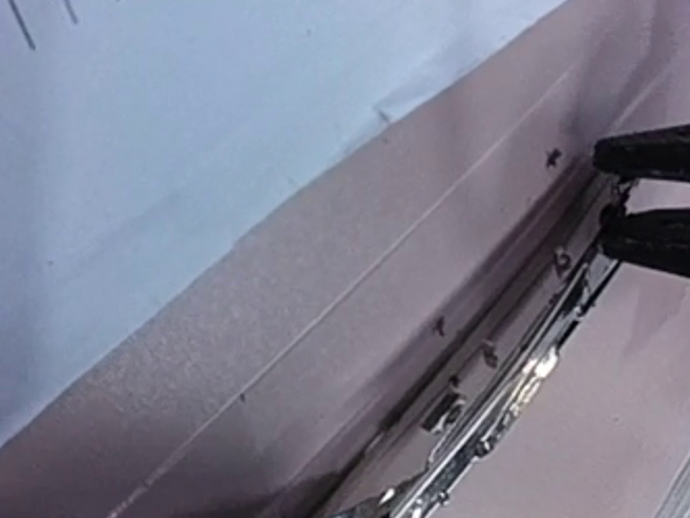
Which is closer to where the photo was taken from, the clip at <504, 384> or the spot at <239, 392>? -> Should be the spot at <239, 392>.
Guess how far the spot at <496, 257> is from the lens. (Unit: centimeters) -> About 12.2 centimeters from the camera.
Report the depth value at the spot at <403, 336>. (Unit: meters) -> Roughly 0.108 meters from the viewpoint.
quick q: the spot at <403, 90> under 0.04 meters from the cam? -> no
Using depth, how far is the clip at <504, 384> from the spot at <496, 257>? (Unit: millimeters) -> The distance is about 23 millimeters.
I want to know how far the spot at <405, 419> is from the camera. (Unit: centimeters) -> 11.3 centimeters or so.
